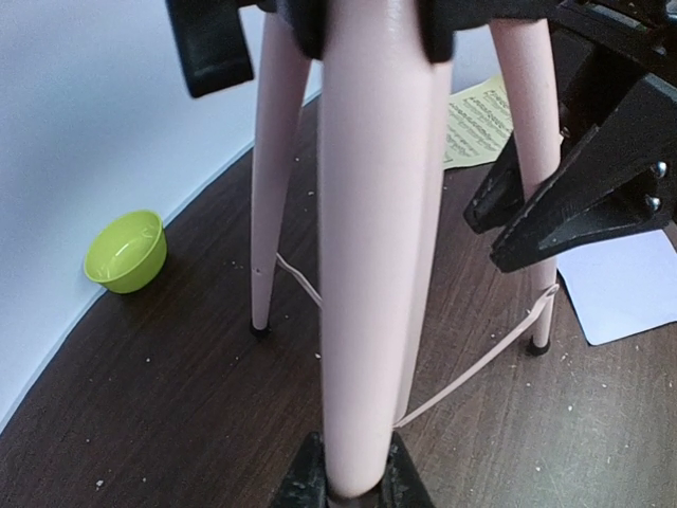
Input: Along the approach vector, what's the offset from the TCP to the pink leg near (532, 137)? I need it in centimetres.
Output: 3.7 cm
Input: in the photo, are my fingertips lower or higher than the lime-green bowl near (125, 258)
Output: Lower
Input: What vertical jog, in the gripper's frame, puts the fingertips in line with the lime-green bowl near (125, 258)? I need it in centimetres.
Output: 6.9 cm down
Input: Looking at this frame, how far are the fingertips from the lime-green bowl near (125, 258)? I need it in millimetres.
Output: 419 mm
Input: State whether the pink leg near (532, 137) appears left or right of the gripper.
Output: Right
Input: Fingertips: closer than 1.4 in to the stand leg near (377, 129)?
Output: No
